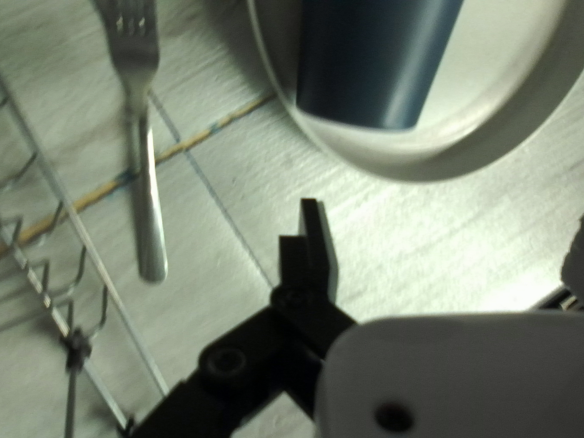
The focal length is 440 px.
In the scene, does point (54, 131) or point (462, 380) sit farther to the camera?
point (54, 131)

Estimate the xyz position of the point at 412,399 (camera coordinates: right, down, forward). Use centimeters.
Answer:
(1.8, 2.8, 6.9)

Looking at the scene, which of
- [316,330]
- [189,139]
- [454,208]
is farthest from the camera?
[454,208]

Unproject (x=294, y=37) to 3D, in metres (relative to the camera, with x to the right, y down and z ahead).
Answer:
(0.001, -0.099, 0.239)

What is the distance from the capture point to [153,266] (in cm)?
25.5

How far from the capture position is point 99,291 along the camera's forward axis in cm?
24.7

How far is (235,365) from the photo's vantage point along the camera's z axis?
0.305 ft

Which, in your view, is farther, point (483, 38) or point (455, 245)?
point (455, 245)

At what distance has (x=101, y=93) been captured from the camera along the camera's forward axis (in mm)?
214

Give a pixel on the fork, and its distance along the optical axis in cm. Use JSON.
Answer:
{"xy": [145, 174], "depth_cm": 23.5}

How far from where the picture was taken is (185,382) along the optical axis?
94mm

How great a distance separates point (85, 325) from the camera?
0.821ft

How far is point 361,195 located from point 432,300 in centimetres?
12.0

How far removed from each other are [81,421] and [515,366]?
0.920 ft

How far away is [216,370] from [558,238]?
0.383 metres

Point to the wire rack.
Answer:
(86,245)

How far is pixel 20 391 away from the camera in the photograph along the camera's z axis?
0.814 ft

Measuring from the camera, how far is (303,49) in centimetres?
22.9

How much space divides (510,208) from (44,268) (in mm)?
330
